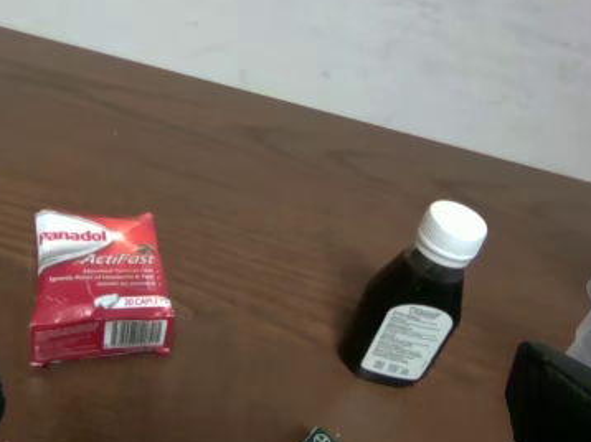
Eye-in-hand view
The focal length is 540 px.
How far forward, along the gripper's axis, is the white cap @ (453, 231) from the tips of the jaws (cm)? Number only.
14.8
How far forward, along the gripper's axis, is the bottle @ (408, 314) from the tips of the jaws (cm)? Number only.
14.8
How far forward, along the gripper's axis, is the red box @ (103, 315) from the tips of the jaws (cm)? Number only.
13.8
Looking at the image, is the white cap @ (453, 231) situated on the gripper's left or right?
right
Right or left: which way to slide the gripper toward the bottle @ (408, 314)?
right
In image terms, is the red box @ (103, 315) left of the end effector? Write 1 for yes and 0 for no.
1
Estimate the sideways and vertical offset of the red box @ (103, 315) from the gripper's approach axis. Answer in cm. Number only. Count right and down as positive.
[-6.8, 10.4]
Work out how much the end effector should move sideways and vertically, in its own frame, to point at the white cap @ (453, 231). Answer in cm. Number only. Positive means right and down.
[10.1, 6.1]
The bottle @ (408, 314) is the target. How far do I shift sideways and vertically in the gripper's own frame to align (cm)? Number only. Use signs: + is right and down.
[8.6, 11.1]
